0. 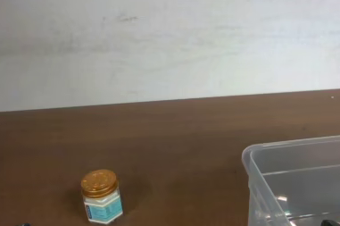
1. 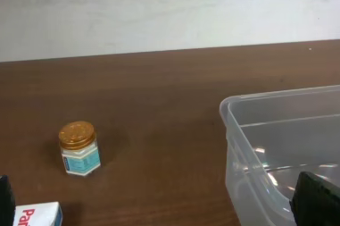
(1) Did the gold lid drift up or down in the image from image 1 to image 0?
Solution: down
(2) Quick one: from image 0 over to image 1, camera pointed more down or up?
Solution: down
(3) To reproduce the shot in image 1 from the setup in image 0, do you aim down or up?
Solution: down
